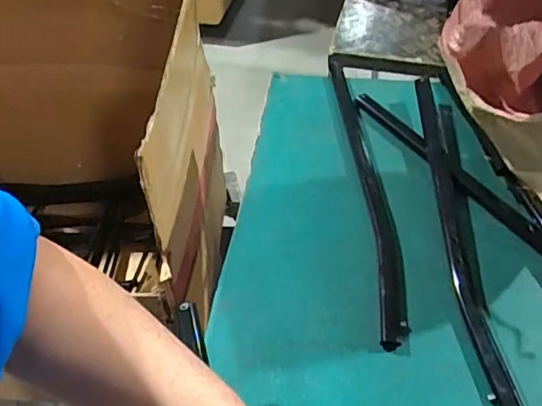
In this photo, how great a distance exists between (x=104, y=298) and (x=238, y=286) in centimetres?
34.7

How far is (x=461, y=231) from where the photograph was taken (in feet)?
2.384

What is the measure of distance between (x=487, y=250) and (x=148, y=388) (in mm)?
522

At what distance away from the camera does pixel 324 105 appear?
907 mm

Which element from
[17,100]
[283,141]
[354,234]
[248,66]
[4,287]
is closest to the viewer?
[4,287]

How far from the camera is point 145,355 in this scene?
0.339 metres

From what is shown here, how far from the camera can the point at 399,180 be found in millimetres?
800

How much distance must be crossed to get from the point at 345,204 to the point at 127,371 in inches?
19.92

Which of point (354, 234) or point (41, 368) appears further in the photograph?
point (354, 234)

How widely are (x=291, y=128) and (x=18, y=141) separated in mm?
1023

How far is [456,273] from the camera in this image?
0.686m

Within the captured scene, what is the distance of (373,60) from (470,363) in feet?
2.006

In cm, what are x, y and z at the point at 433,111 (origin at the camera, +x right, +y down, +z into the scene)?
(26.9, -15.2, 89.2)

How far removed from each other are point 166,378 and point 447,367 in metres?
0.385

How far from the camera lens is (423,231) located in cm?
73.7

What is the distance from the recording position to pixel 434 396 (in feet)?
1.912

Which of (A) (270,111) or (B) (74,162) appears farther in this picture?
(B) (74,162)

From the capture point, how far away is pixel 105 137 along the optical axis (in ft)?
5.194

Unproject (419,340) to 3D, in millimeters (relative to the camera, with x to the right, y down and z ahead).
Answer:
(173, 160, 629)

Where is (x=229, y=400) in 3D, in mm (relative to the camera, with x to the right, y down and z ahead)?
(-26, 126, 344)

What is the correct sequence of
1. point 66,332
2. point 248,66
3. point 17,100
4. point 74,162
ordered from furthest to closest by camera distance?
point 248,66
point 74,162
point 17,100
point 66,332

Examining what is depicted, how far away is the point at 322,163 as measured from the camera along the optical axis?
83.1 centimetres

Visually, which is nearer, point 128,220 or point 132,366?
point 132,366
